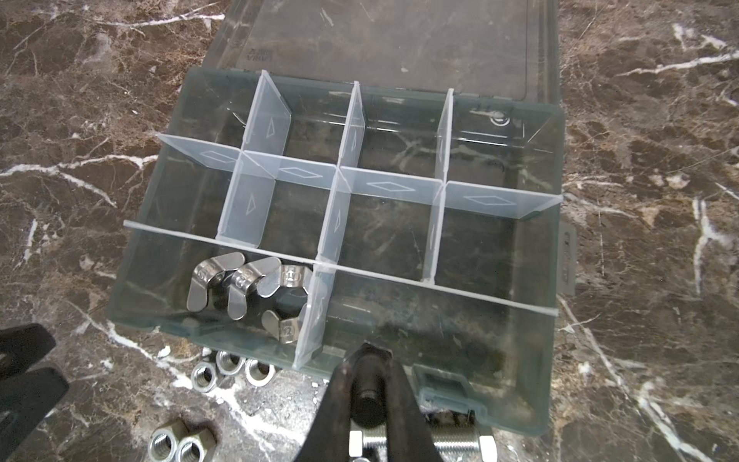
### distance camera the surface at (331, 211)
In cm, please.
Maybe 17.7 centimetres.

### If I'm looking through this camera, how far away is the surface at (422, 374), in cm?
19.3 centimetres, roughly.

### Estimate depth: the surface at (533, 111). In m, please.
The camera is 0.183 metres from the surface at (533, 111).

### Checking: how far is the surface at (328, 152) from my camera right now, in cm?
Roughly 24.2 centimetres from the viewpoint.

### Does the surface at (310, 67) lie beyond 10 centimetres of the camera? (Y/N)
Y

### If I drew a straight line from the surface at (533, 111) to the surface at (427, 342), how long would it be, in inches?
I'd say 7.0 inches.

